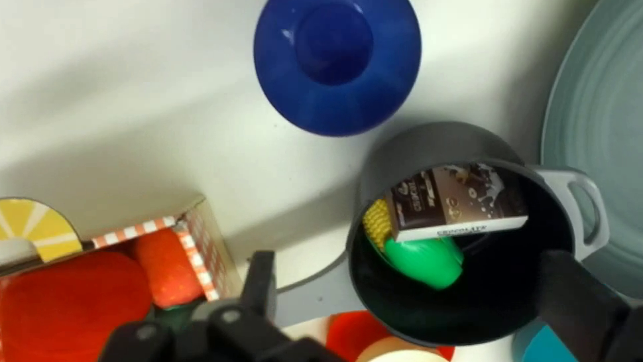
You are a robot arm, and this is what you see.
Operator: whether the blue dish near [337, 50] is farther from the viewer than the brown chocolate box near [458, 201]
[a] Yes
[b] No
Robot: b
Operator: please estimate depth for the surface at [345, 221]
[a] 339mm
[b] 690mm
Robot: a
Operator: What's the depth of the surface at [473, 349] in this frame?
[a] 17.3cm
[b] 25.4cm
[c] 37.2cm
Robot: c
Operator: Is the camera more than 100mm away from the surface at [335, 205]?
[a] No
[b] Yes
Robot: b
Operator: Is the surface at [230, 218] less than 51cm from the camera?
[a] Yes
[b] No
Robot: a
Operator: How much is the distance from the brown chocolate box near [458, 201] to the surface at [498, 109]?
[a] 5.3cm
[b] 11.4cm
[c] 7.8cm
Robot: c
